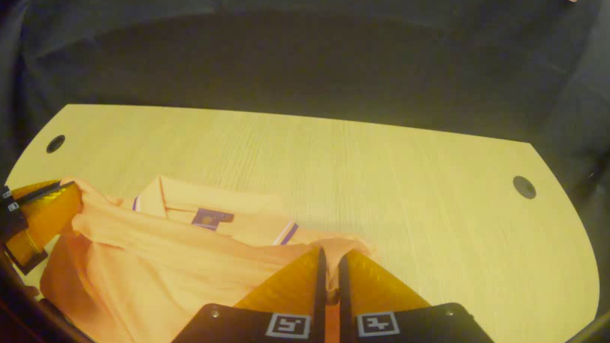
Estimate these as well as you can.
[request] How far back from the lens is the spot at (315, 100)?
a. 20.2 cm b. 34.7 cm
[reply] b
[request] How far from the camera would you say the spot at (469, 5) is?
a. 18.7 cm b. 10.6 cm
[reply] a
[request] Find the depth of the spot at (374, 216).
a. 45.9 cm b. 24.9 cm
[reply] b
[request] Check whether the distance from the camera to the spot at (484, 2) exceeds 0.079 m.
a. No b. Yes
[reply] b
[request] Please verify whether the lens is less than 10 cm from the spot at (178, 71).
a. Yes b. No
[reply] b
